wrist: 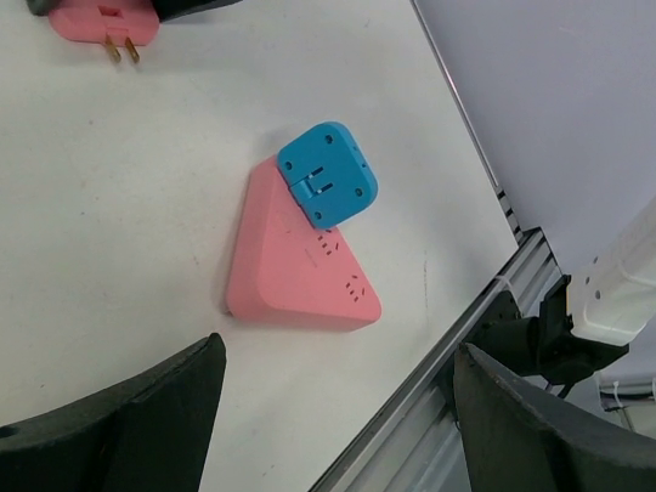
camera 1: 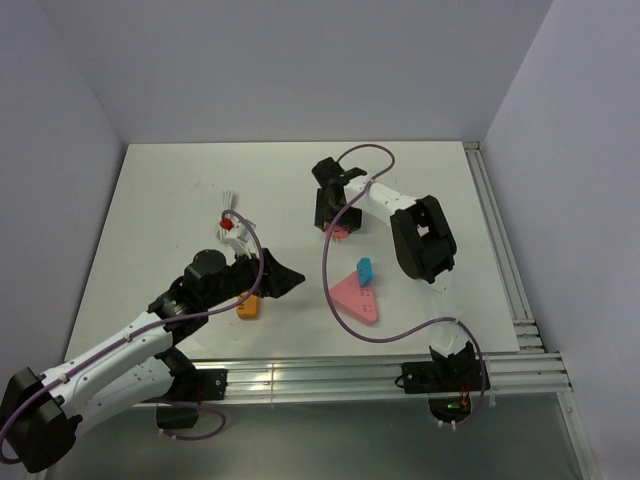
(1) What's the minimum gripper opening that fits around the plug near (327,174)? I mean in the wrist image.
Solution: about 2.3 in
